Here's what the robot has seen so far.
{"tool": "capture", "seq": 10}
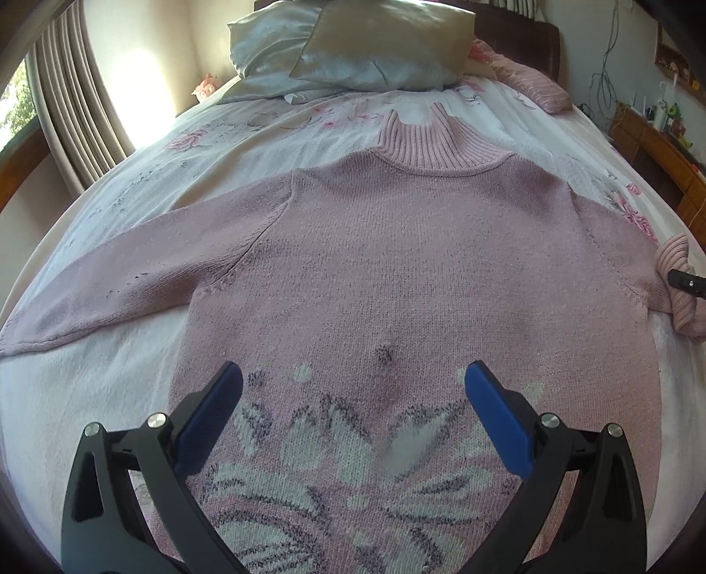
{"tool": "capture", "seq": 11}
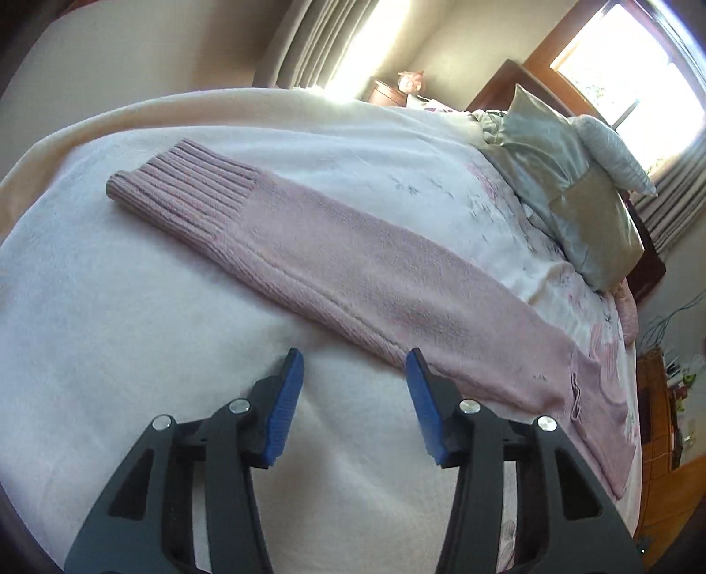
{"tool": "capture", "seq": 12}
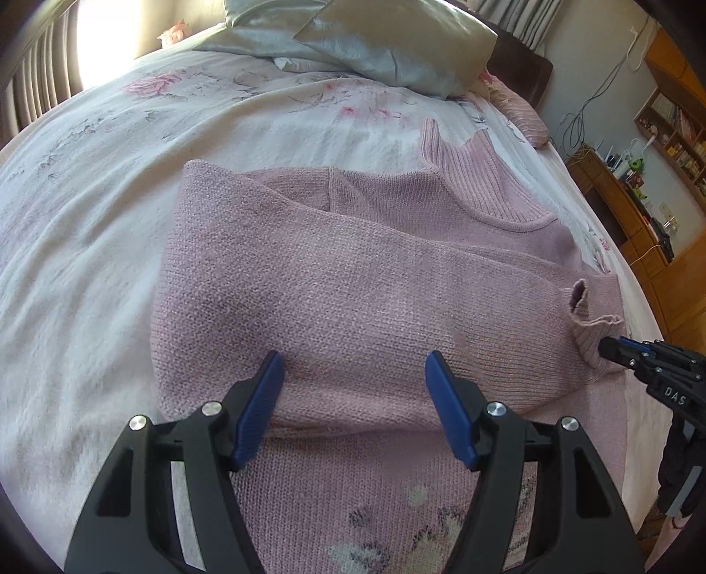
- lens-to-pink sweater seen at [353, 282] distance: 15.0cm
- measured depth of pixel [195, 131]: 18.3cm
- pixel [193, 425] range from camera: 6.3cm
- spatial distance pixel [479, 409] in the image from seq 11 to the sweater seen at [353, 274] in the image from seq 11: 12.2cm
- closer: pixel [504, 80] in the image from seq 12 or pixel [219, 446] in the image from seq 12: pixel [219, 446] in the image from seq 12
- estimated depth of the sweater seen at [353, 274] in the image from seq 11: 17.8cm
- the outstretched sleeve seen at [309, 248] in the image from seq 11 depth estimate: 16.9cm
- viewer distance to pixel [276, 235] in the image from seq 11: 16.0cm
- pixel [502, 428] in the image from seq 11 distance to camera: 6.4cm
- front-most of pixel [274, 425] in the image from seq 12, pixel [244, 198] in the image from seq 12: pixel [274, 425] in the image from seq 12
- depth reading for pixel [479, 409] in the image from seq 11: 7.3cm
